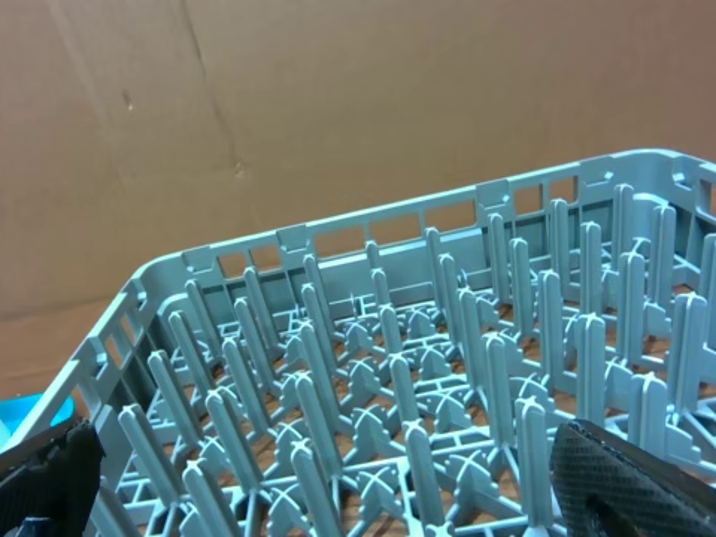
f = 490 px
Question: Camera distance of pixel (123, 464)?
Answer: 33.2 centimeters

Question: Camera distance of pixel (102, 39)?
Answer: 51.2 centimeters

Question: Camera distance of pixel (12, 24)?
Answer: 50.3 centimeters

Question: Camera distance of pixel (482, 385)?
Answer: 34.8 centimeters

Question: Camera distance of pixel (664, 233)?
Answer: 40.5 centimeters

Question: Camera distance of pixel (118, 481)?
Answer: 32.5 centimeters

